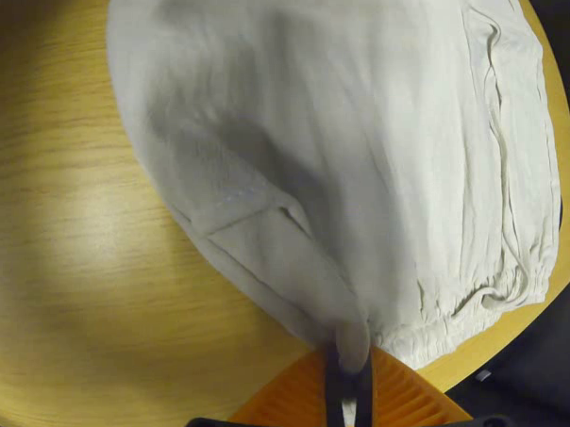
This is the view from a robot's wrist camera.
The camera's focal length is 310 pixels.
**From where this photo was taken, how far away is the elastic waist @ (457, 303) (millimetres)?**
Around 154 millimetres

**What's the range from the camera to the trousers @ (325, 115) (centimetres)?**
Around 11.8 centimetres

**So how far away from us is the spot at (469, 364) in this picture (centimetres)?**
Around 17.3 centimetres

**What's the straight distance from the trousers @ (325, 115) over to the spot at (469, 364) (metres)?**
Around 0.223 metres

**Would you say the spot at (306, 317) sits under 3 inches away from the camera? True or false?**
False

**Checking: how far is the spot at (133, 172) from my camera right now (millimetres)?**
Around 96 millimetres

